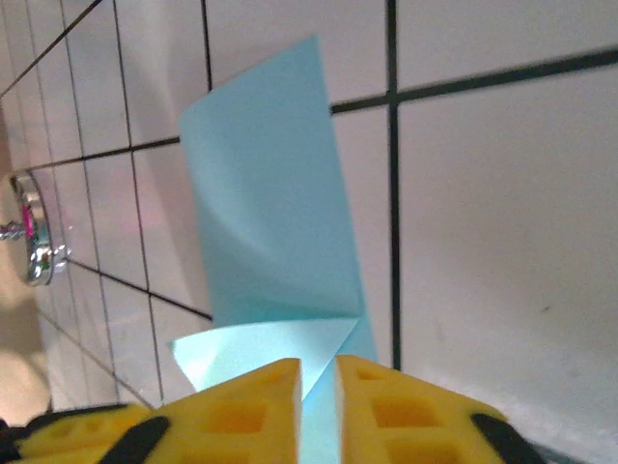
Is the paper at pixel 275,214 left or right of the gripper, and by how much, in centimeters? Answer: 1.7 centimeters left
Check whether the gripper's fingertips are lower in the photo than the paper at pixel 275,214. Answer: yes
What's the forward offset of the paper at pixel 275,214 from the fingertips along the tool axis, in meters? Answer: about 0.083 meters
